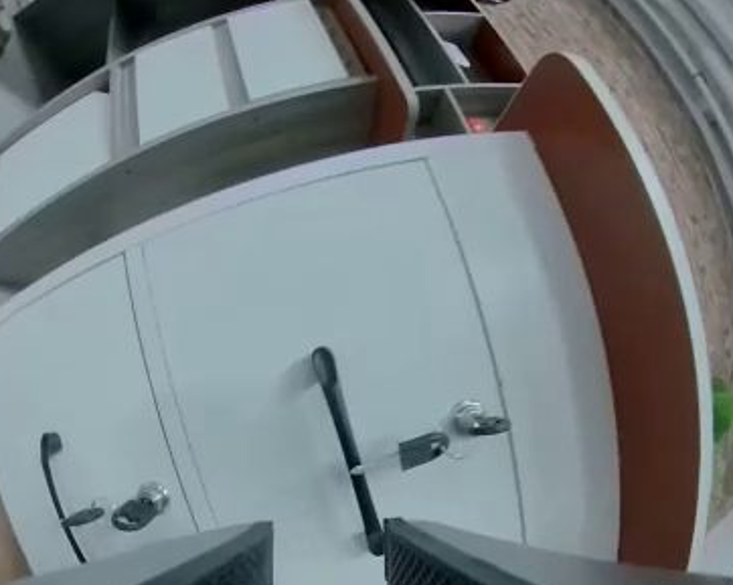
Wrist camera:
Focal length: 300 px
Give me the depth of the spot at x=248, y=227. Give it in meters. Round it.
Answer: 0.16 meters
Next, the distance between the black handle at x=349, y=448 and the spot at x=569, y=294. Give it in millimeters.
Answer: 154 millimeters
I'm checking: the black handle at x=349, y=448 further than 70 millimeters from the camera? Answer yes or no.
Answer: yes
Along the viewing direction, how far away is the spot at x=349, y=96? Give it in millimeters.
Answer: 375 millimeters
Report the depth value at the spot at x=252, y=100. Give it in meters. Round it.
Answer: 0.35 meters
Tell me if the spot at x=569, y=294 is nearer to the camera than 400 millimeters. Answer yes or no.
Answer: yes
